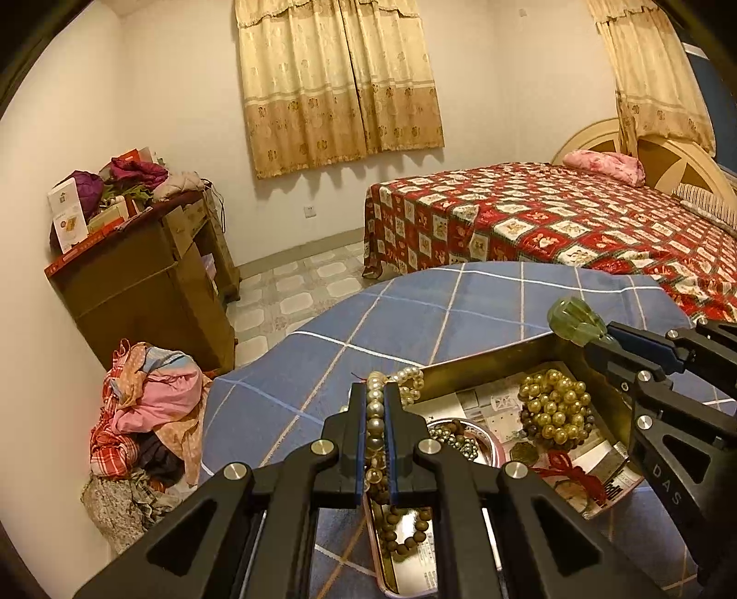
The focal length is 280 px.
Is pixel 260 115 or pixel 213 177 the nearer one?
pixel 260 115

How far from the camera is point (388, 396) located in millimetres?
107

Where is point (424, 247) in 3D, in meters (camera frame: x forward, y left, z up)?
(0.946, -0.182, 0.242)

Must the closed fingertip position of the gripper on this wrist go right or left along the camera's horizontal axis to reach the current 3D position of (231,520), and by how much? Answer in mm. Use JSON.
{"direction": "left", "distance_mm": 32}

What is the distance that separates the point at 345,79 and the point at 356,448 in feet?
7.30

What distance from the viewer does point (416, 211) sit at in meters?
0.90

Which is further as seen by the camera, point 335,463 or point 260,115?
point 260,115

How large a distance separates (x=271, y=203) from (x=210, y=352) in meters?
1.31

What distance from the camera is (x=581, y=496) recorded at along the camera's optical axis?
0.403 ft

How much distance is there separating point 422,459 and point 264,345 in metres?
1.36

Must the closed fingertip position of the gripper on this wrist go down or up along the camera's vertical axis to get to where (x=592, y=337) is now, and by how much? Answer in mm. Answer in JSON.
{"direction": "up", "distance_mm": 24}

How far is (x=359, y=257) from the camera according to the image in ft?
6.58

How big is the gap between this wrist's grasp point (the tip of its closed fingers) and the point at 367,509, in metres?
0.07

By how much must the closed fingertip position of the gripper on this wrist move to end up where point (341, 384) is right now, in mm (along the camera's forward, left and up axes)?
(124, 27, -26)

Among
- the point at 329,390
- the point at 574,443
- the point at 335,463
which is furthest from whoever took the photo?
the point at 329,390

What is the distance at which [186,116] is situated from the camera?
1253 mm

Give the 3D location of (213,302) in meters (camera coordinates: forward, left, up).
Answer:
(1.122, 0.706, 0.065)

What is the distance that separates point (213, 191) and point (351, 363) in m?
1.96

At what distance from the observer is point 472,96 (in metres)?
1.84

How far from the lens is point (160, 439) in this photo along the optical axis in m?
0.67

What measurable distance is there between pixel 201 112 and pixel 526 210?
2.03 m

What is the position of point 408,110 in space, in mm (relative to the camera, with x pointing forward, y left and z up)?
(1739, -286, 1590)

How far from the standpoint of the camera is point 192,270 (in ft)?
3.10

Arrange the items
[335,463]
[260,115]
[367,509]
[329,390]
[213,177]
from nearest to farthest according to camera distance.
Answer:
[335,463]
[367,509]
[329,390]
[260,115]
[213,177]

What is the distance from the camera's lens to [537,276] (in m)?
0.35

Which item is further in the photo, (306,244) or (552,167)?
(306,244)

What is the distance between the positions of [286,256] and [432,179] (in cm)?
135.2
